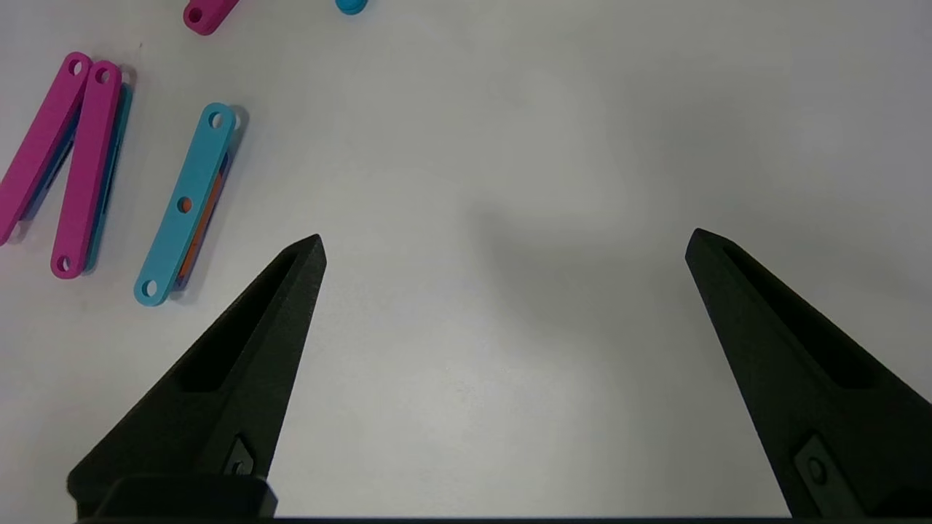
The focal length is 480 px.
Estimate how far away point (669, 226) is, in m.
0.225
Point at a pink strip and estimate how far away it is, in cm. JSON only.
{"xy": [102, 93], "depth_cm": 27.2}
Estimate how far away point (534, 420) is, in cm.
23.0
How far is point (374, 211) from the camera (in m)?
0.252
